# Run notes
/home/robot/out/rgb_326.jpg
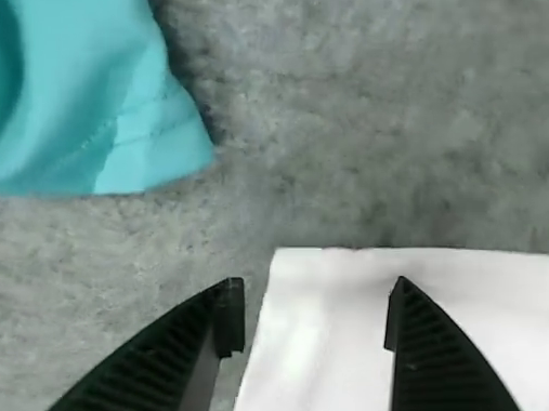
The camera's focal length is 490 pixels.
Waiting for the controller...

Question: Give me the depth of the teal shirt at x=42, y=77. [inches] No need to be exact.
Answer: 4

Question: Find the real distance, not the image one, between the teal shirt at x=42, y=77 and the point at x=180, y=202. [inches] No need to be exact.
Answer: 2

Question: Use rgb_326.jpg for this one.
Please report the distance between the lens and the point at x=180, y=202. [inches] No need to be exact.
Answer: 5

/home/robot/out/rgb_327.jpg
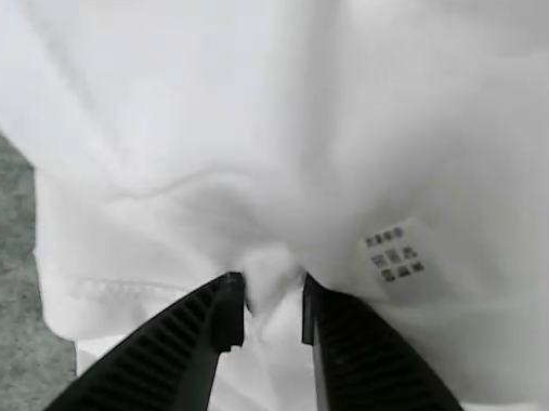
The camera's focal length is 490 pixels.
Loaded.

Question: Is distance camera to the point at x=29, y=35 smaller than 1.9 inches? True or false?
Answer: false

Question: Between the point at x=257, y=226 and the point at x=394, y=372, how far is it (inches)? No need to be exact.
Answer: 2

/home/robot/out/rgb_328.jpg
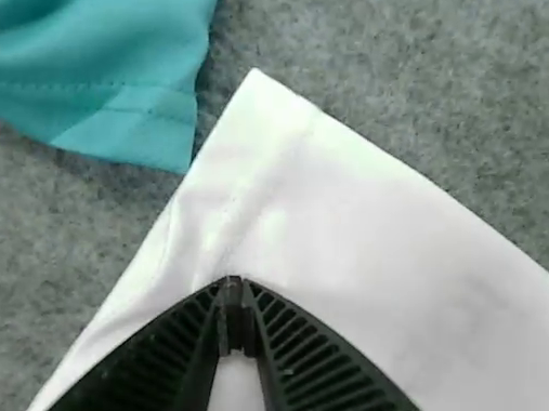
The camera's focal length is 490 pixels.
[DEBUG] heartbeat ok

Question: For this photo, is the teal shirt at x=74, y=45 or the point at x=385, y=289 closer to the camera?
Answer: teal shirt at x=74, y=45

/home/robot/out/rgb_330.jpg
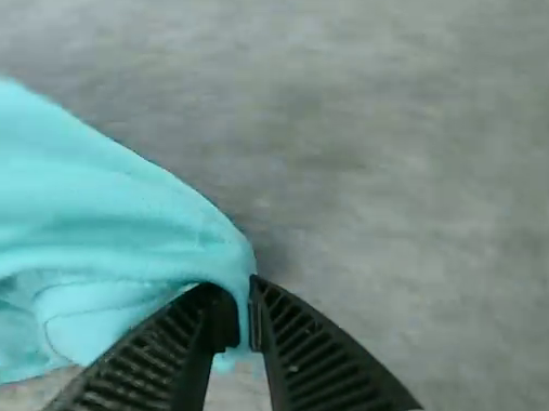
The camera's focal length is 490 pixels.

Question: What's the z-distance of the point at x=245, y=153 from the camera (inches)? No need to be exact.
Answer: 9

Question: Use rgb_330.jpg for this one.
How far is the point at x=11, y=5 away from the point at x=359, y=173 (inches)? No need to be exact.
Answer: 7

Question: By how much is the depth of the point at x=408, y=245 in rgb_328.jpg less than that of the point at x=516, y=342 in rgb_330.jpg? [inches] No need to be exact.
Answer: 4

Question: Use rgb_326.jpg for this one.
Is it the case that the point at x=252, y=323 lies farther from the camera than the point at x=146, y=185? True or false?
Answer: true

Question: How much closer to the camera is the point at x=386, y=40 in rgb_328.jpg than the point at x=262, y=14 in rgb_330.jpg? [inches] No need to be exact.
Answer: 4

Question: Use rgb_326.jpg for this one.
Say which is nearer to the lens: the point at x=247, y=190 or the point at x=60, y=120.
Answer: point at x=60, y=120

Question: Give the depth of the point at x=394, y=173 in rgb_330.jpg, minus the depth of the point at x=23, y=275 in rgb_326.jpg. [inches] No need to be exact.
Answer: 4

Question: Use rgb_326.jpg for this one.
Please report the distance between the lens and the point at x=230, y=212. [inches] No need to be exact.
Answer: 5

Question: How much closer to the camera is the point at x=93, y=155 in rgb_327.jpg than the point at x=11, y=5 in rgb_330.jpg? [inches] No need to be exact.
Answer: 4

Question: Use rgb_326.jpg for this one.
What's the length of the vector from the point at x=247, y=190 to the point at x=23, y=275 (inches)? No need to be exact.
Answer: 3

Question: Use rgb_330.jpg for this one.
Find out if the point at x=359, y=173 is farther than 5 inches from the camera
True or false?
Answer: true

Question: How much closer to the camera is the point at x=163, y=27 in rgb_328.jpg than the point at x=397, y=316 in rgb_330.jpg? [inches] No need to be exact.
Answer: 5

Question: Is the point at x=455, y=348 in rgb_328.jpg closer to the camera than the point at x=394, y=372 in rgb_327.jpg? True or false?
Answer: false

